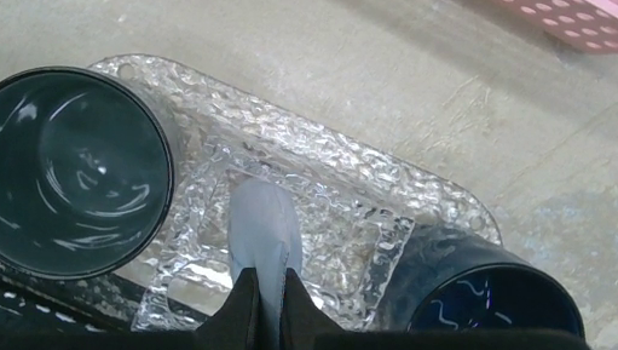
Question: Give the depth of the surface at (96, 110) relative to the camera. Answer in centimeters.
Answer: Looks like 27.7 centimeters.

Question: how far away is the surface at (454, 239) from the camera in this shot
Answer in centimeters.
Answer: The camera is 28.3 centimeters from the surface at (454, 239).

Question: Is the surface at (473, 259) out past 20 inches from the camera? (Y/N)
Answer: N

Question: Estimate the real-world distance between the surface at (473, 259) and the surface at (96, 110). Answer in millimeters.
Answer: Roughly 207 millimeters.

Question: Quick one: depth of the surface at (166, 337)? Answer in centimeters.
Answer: Estimated at 3.4 centimeters.

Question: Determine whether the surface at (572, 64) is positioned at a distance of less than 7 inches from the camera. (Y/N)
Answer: N

